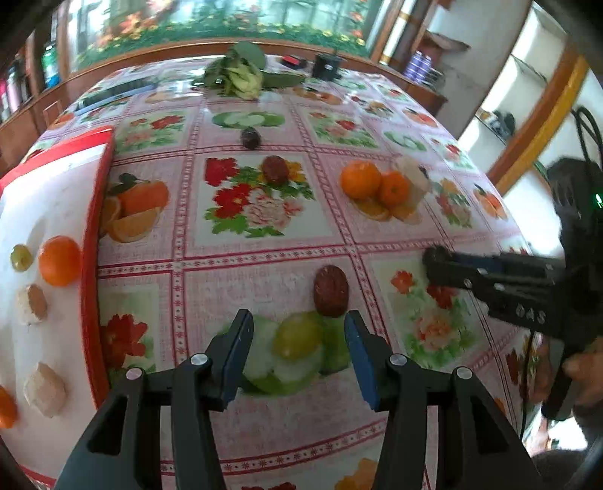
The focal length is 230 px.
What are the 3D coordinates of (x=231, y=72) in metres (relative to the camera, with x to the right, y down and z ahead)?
(-0.100, -0.268, 0.253)

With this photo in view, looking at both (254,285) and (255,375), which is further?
(254,285)

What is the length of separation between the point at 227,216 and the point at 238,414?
129mm

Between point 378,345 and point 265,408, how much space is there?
68mm

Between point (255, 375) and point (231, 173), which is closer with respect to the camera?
point (255, 375)

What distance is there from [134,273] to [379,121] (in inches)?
15.49

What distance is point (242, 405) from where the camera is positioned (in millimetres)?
101

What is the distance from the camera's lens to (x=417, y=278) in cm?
17.1

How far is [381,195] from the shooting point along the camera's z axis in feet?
0.636

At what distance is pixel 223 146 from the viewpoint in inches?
7.89

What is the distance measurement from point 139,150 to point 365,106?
37.6 cm

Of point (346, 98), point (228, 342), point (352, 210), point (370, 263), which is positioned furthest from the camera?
point (346, 98)

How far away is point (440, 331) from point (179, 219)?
0.213 m

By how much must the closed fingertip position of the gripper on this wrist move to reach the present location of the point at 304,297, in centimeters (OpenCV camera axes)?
(0.4, -0.8, 1.1)

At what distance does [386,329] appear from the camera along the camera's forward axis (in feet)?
0.464

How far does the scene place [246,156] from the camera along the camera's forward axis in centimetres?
19.9

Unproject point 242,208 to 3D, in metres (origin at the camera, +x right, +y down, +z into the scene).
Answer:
(-0.042, -0.035, 0.166)

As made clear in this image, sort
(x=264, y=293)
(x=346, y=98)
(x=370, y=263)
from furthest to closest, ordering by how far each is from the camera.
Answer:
(x=346, y=98) > (x=370, y=263) > (x=264, y=293)

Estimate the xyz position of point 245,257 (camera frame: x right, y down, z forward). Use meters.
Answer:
(-0.035, 0.002, 0.146)

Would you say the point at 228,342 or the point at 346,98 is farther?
the point at 346,98

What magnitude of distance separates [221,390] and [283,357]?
0.183ft

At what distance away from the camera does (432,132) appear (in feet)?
1.195

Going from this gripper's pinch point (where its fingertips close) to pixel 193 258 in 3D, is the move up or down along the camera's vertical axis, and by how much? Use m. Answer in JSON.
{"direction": "up", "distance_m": 0.032}

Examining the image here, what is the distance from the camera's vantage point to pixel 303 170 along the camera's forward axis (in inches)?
8.06

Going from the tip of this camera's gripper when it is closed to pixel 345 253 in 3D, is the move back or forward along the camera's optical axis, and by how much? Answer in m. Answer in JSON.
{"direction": "forward", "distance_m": 0.035}

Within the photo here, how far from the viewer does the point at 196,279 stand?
0.430 feet

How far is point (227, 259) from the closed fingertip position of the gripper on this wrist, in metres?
0.056
